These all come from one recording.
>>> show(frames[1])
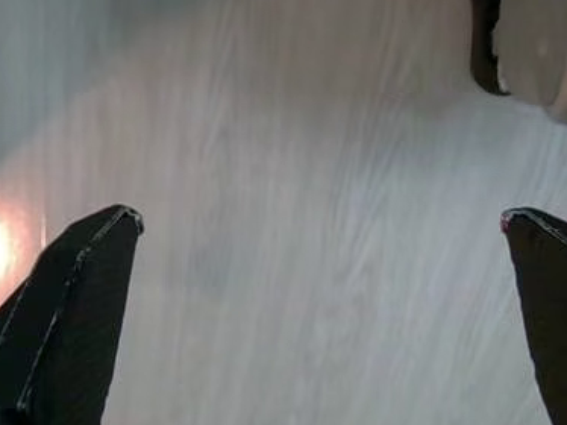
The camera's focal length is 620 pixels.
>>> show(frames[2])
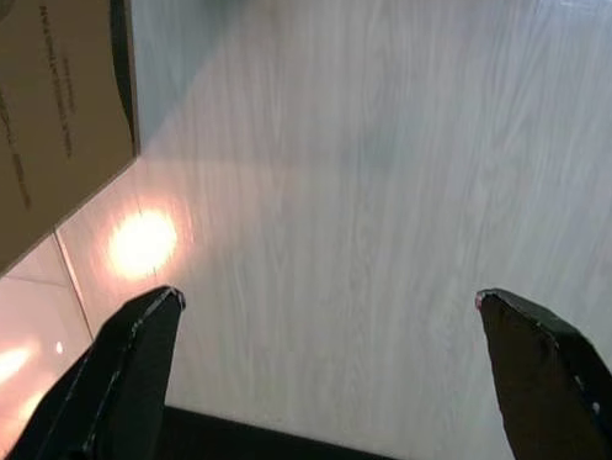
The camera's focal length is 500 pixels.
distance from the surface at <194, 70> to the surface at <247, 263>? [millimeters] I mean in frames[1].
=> They're about 231 millimetres apart.
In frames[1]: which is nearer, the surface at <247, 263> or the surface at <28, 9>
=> The closer one is the surface at <28, 9>.
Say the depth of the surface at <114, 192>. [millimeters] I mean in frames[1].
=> Close to 683 millimetres.
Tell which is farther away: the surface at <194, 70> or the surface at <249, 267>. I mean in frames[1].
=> I think the surface at <249, 267>.
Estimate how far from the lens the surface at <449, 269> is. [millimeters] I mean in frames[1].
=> Maybe 681 millimetres.
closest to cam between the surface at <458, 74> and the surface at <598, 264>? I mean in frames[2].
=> Going with the surface at <458, 74>.
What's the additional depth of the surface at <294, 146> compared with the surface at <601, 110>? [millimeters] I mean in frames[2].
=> Around 108 millimetres deeper.
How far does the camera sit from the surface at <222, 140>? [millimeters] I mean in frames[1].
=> Looks like 636 millimetres.
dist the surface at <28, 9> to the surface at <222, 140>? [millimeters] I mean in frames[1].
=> The distance is about 229 millimetres.
